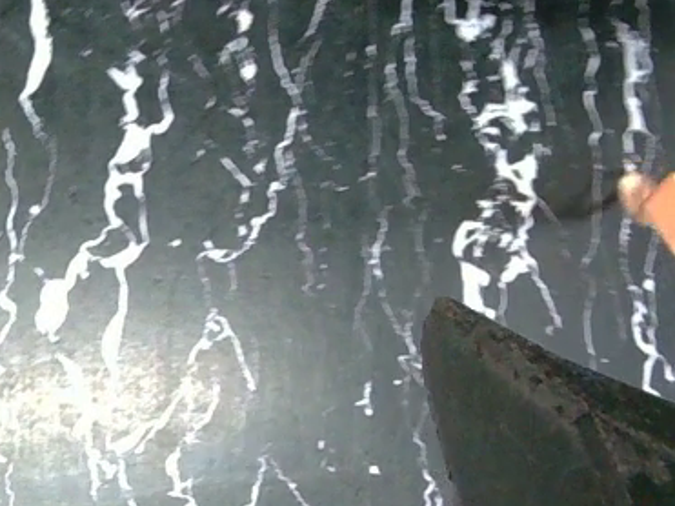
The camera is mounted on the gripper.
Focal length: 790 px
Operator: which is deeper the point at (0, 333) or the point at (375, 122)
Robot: the point at (375, 122)
